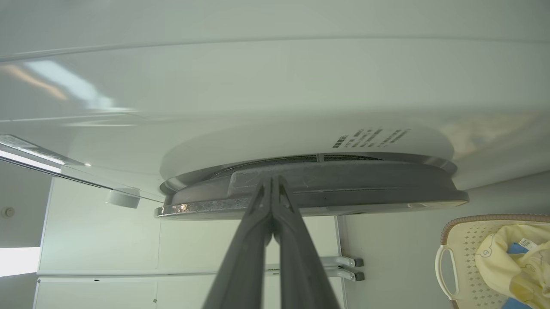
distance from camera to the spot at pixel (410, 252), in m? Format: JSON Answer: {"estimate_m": 0.717}
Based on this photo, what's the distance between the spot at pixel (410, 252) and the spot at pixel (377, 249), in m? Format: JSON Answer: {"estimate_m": 0.217}
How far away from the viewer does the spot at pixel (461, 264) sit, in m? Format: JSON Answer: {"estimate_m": 0.436}
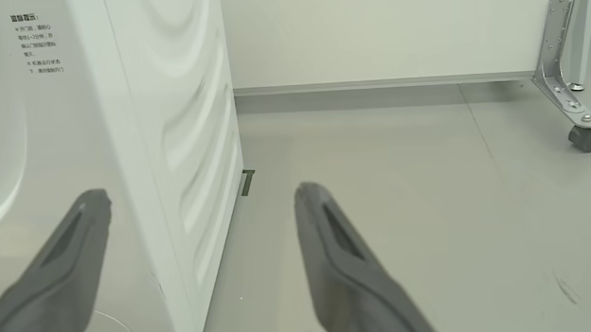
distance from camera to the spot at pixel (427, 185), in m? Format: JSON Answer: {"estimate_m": 0.871}
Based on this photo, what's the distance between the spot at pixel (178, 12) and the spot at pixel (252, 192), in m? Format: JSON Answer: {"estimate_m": 0.438}
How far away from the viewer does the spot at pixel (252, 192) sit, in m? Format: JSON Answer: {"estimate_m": 0.875}
